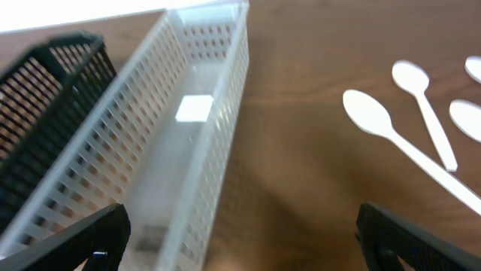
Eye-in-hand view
wrist camera vertical offset from the tool axis to the basket at pixel <79, 65>
(in inches) 0.9 inches up
The long white handle at pixel <433, 124> is to the right of the end effector, true? Yes
From the tips of the fingers, how far forward along the approach axis is the white spoon at pixel <366, 111>, in inches? Approximately 8.0 inches
What's the horizontal offset of the basket at pixel <79, 65> from the tool tip in this view, in inches? 8.2 inches to the left
The white spoon at pixel <366, 111> on the left side of the tool? No
